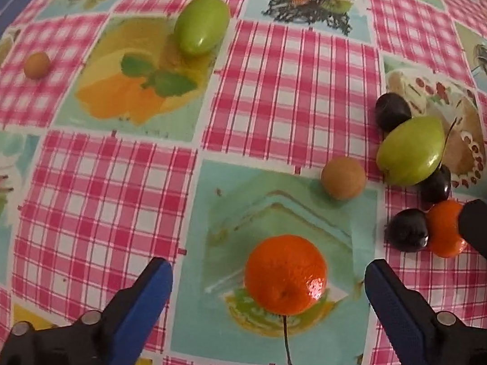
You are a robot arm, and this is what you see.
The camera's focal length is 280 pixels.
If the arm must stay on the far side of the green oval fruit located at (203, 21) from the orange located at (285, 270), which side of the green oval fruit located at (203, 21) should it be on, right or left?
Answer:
Left.
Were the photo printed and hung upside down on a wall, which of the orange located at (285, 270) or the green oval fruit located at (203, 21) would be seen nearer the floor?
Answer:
The green oval fruit.
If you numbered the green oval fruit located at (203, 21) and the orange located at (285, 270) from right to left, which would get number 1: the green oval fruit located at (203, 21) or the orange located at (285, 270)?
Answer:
The orange.
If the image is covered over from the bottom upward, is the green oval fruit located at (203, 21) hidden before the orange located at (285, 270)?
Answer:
No.
